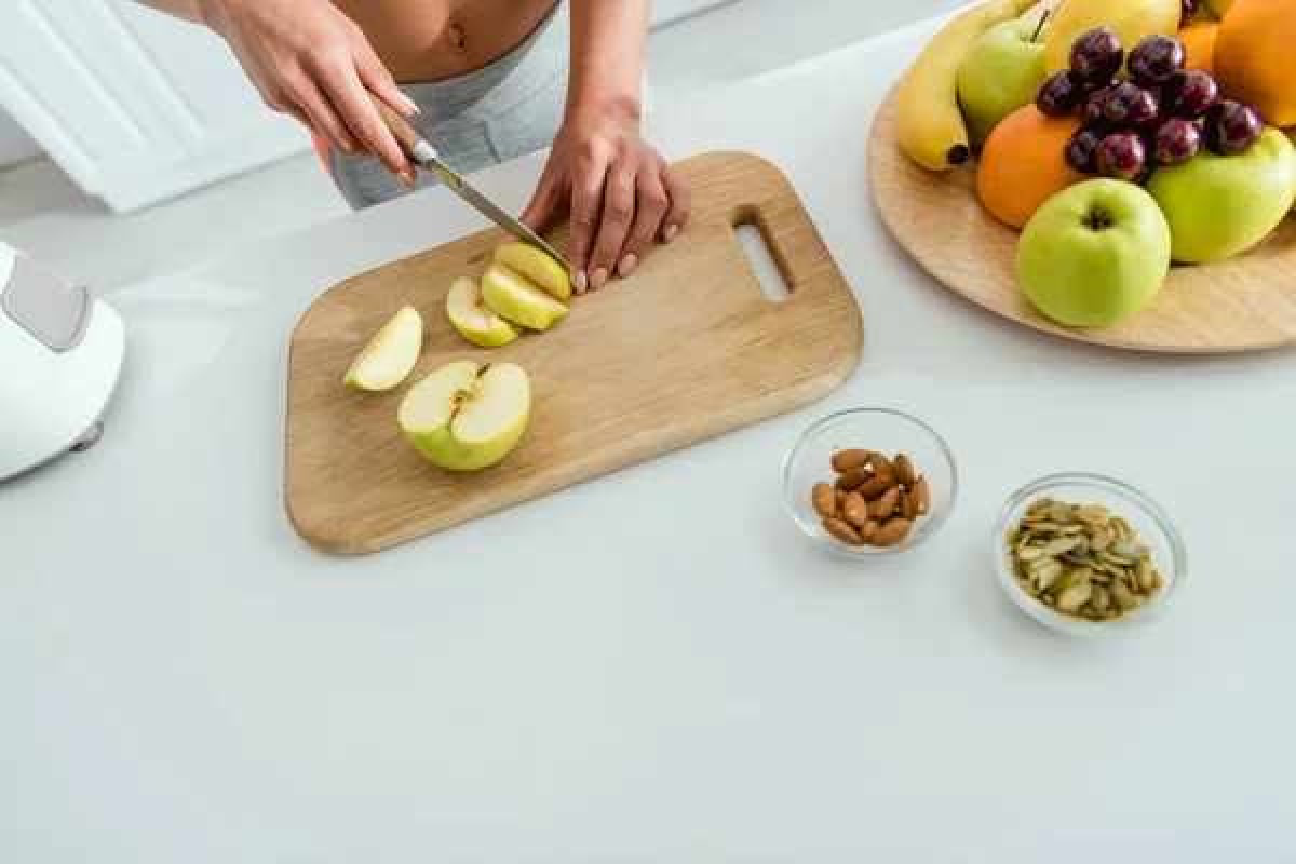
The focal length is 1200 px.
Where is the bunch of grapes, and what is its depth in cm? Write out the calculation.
Location: (1141, 109)
Opposite edges: (1040, 87), (1262, 130)
Size in the image = √((1262 − 1040)² + (130 − 87)²) = 226 px
Physical size ≈ 12.7 cm
Distance = focal length × physical size ÷ size in the image = 1200 × 12.7 ÷ 226 = 67.4 cm
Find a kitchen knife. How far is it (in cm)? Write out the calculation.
Location: (456, 180)
Opposite edges: (370, 98), (571, 271)
Size in the image = √((571 − 370)² + (271 − 98)²) = 265 px
Physical size ≈ 16.8 cm
Distance = focal length × physical size ÷ size in the image = 1200 × 16.8 ÷ 265 = 76.1 cm
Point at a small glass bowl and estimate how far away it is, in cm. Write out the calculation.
Location: (1119, 506)
Opposite edges: (994, 530), (1186, 562)
Size in the image = √((1186 − 994)² + (562 − 530)²) = 195 px
Physical size ≈ 10.3 cm
Distance = focal length × physical size ÷ size in the image = 1200 × 10.3 ÷ 195 = 63.4 cm
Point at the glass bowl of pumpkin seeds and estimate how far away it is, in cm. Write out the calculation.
Location: (1087, 554)
Opposite edges: (994, 532), (1184, 577)
Size in the image = √((1184 − 994)² + (577 − 532)²) = 195 px
Physical size ≈ 10.0 cm
Distance = focal length × physical size ÷ size in the image = 1200 × 10.0 ÷ 195 = 61.5 cm
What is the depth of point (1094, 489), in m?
0.641
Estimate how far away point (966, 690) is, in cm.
61.2
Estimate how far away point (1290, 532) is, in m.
0.627
